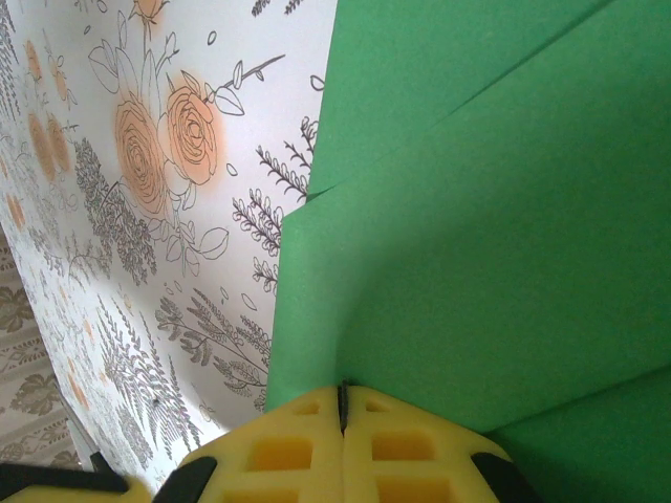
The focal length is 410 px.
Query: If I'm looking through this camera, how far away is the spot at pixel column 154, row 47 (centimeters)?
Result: 11.2 cm
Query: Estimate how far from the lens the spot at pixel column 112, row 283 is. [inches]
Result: 8.4 in
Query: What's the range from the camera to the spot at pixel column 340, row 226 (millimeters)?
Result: 78 mm
